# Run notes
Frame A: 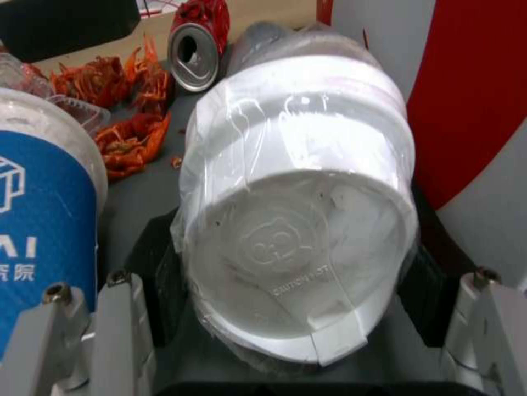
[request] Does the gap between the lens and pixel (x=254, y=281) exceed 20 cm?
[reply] No
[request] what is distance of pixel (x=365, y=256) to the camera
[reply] 9.4 cm
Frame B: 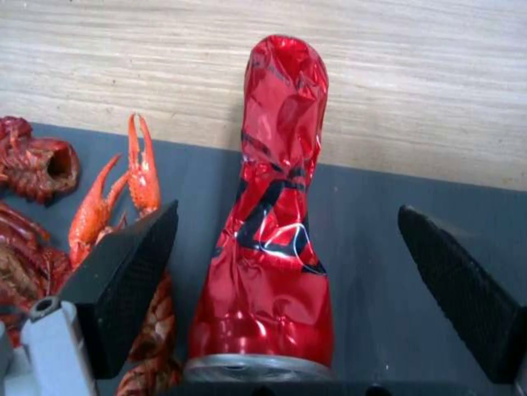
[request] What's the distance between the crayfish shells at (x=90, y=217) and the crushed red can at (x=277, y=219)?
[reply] 10.0 cm
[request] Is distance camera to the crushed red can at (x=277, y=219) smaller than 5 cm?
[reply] No
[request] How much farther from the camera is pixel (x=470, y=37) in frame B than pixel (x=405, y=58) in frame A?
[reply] 12.0 cm
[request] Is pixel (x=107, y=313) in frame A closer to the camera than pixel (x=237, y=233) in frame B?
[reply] Yes
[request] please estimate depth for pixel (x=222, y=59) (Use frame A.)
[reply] 34.3 cm
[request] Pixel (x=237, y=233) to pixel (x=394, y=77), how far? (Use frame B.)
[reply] 20.1 cm
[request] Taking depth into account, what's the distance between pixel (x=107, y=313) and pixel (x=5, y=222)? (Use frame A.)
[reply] 6.9 cm
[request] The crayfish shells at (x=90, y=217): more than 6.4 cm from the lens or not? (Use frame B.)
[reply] Yes
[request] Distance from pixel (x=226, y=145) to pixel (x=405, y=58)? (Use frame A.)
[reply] 11.9 cm
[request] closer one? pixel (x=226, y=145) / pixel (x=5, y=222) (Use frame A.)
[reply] Pixel (x=226, y=145)
